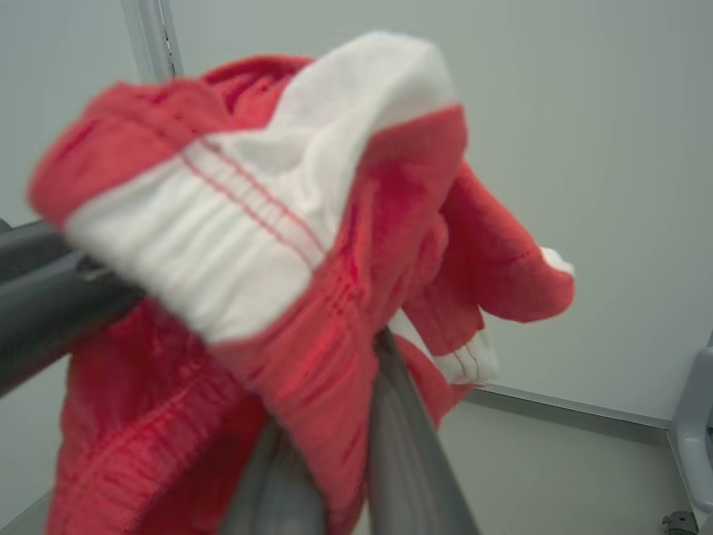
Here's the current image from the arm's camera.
Operator: Please tell me the depth of the spot at (4, 367) as seen from the camera.
Robot: around 6.7 centimetres
Operator: What's the straight distance from the spot at (10, 464) over to the spot at (605, 330)?
Robot: around 95.8 centimetres
Operator: the spot at (690, 160) further than 20 centimetres from cam
Robot: yes
Operator: Need depth of the spot at (10, 464) from the camera.
Robot: around 50.2 centimetres
Operator: How far into the scene is the spot at (671, 302), counting from the camera?
Robot: around 55.2 centimetres
Operator: How far back from the lens is the spot at (605, 330)?
Robot: around 60.4 centimetres
Operator: How far is the spot at (636, 321) located from the spot at (667, 73)?
Robot: around 35.2 centimetres
Operator: Please give distance of the spot at (690, 160) from the spot at (4, 367).
Robot: around 67.0 centimetres
